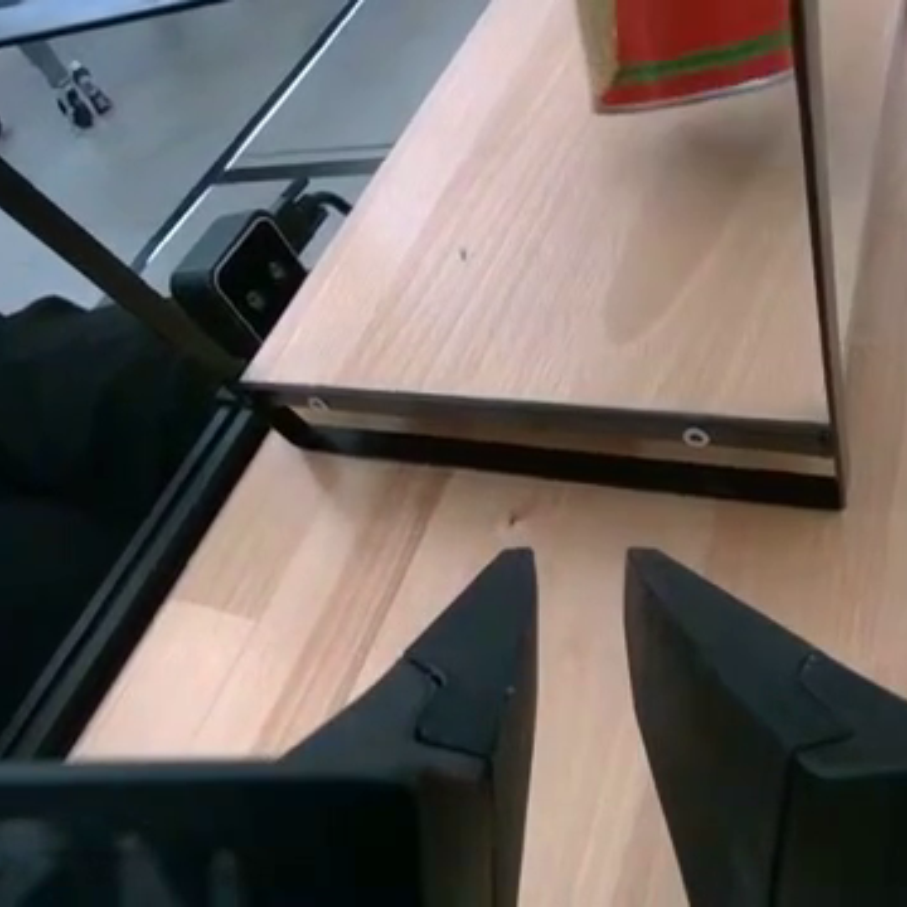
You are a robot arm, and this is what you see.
Hooking the orange-labelled can at x=676, y=51 and towing it rightward across the picture would take it which way, toward the centre or away from the centre?
away from the centre
To centre the orange-labelled can at x=676, y=51 by trimming the frame, which side should I trim, right or left?
left
